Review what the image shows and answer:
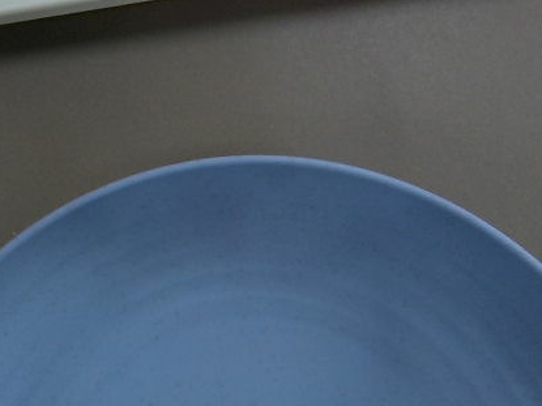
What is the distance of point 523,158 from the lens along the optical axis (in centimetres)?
21.3

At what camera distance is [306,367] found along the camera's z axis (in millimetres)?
191

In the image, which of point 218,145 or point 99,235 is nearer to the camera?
point 99,235

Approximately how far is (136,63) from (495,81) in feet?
0.41

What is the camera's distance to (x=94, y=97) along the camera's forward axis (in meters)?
0.22

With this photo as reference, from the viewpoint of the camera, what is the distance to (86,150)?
8.30 inches

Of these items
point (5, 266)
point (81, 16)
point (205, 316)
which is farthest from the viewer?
point (81, 16)

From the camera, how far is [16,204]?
206 mm

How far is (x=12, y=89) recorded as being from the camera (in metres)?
0.22

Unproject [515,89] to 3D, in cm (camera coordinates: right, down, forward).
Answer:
(8.3, -3.9, 21.9)

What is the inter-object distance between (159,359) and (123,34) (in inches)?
4.66

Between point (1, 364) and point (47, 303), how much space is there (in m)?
0.02

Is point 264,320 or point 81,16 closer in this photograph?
point 264,320

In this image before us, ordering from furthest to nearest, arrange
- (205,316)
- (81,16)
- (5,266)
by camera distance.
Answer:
1. (81,16)
2. (205,316)
3. (5,266)

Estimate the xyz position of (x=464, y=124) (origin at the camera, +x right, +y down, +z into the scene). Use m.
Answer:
(0.066, -0.027, 0.215)

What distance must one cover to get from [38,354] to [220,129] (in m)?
0.10

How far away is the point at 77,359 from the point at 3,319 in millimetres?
27

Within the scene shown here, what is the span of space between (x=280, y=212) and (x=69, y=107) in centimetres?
8.8

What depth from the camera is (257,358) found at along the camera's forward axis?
19.1cm

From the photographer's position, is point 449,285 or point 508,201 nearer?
point 449,285

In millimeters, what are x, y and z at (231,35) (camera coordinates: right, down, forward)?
(-14, -60, 222)

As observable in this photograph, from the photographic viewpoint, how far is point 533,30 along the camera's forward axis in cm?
22.4

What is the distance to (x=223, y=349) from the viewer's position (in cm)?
19.2
